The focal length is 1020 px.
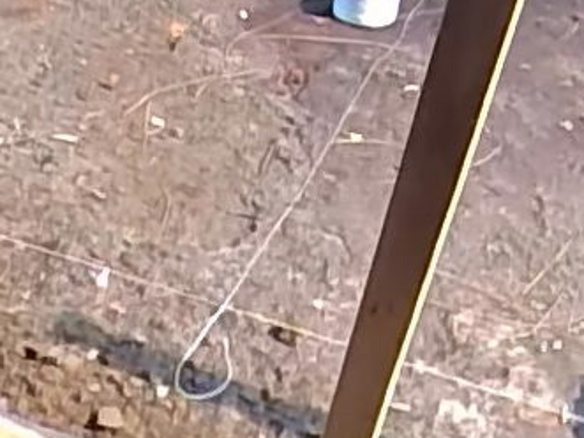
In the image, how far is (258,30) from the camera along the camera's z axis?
3.943 ft

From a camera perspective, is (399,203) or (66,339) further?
(66,339)

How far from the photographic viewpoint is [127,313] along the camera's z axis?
805 mm

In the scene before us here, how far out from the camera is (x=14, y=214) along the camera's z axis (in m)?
0.874

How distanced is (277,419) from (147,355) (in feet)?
0.360

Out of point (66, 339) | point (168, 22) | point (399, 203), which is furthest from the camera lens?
point (168, 22)

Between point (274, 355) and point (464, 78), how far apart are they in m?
0.402

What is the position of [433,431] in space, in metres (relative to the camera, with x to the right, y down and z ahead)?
(0.102, 0.153, 0.748)

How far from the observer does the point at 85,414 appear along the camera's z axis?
0.737 metres

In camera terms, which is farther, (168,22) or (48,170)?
(168,22)

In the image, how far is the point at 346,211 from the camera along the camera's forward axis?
3.091 ft

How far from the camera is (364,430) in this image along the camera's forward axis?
55.6 cm

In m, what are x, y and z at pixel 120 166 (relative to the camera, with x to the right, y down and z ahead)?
(-0.161, -0.050, 0.966)

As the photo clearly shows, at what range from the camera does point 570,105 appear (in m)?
1.158

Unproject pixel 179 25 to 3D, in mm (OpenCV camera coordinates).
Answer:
(-132, -226, 1181)

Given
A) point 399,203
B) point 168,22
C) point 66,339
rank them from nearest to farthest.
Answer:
point 399,203 → point 66,339 → point 168,22

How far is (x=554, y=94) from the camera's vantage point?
1171mm

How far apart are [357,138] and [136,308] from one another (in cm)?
33.6

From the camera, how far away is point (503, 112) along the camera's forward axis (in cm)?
112.7

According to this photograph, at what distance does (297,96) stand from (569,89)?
1.096 ft

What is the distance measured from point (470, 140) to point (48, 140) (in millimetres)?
617

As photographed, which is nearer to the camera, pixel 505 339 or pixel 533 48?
pixel 505 339

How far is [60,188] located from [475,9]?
1.908 ft
